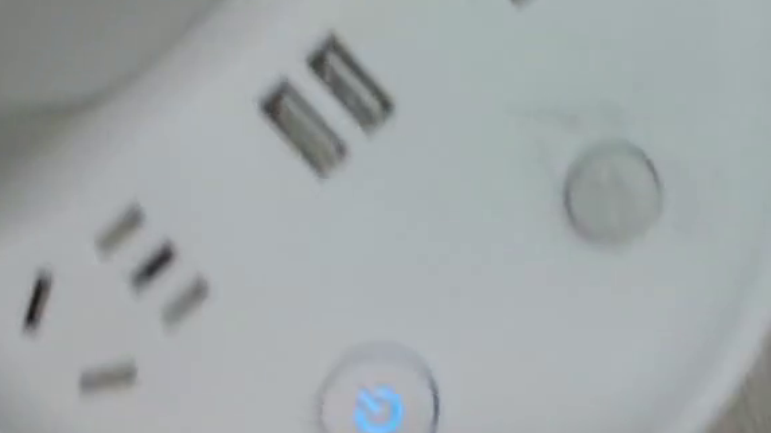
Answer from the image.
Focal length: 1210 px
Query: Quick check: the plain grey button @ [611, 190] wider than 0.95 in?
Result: No.
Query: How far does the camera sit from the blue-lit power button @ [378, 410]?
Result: Approximately 6.4 in.
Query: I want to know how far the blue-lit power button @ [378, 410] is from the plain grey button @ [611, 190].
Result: Approximately 1.7 in.
